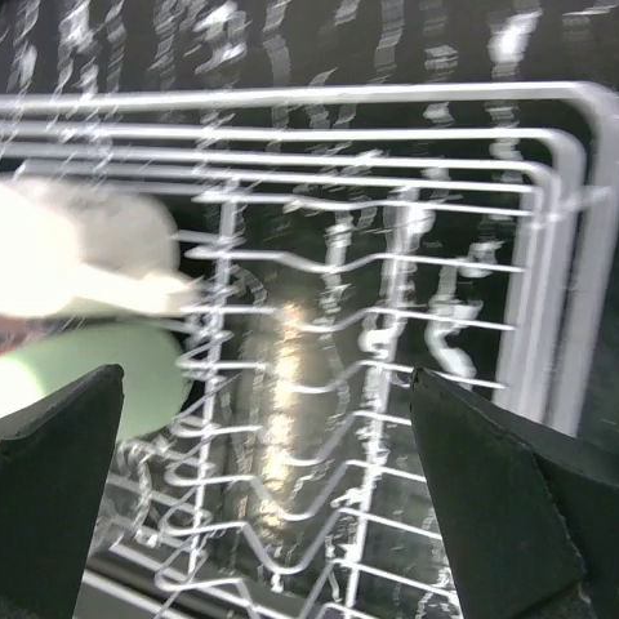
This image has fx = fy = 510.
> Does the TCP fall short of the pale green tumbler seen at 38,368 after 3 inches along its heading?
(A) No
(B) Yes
A
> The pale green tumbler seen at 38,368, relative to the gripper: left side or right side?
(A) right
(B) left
B
